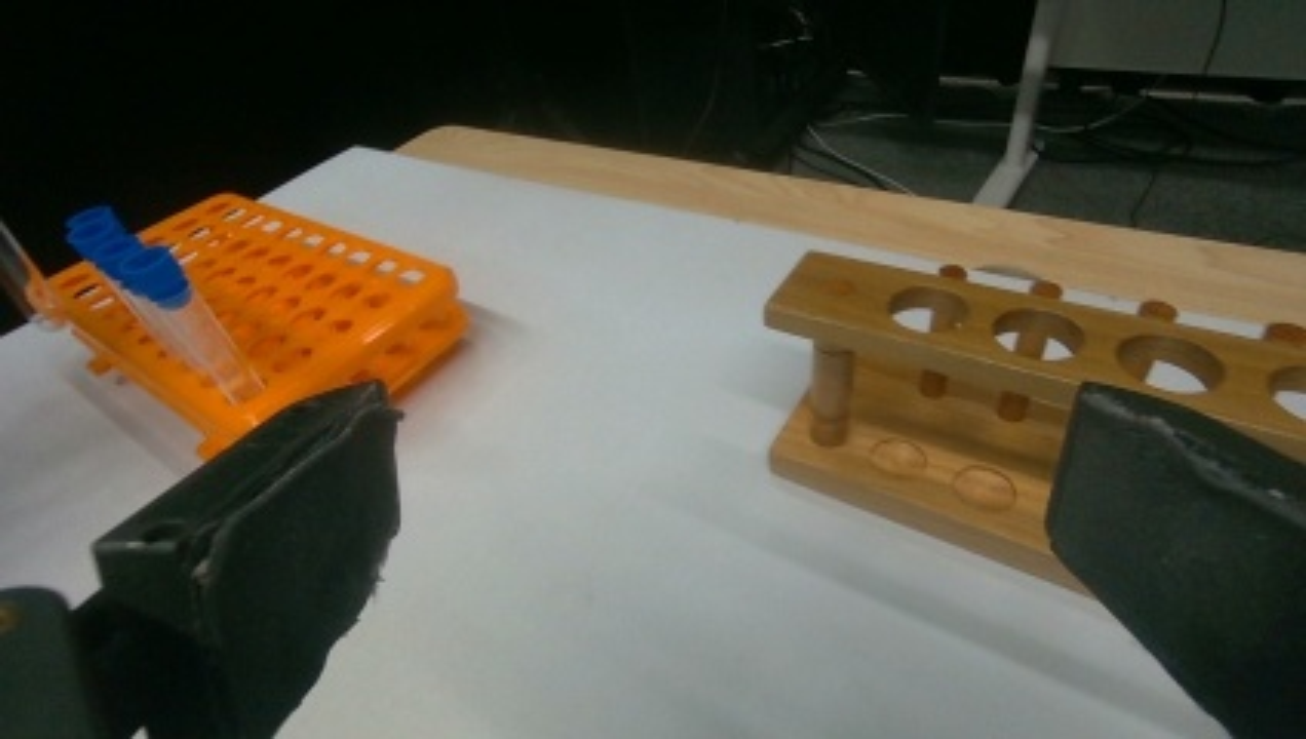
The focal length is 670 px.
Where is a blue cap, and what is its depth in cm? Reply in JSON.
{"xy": [155, 281], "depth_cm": 23.3}
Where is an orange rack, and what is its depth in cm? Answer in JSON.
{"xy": [337, 309], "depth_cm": 32.1}
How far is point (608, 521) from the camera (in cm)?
26.3
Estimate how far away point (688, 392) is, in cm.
30.9
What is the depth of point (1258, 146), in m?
1.478
